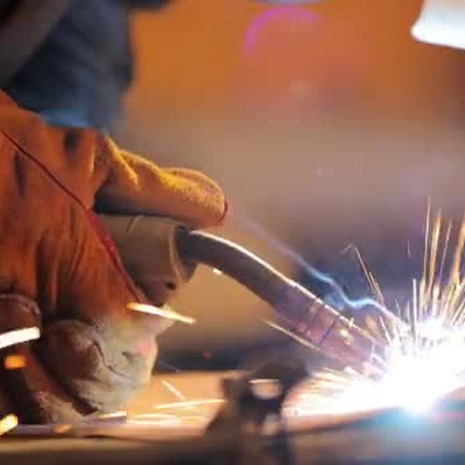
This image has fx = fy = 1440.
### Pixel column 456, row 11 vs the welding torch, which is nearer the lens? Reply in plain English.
Pixel column 456, row 11 and the welding torch differ in depth, and the closer of them is the welding torch.

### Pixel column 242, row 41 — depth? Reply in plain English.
The image puts pixel column 242, row 41 at a depth of 41.7 in.

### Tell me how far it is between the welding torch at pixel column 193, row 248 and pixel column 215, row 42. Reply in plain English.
A straight line from the welding torch at pixel column 193, row 248 to pixel column 215, row 42 would be 8.2 in long.

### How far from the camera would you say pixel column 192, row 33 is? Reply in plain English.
The range from the camera to pixel column 192, row 33 is 41.4 in.

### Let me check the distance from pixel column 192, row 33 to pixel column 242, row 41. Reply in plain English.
A straight line from pixel column 192, row 33 to pixel column 242, row 41 would be 1.5 in long.

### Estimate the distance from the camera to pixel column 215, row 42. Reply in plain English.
In camera coordinates, pixel column 215, row 42 has a depth of 41.5 in.

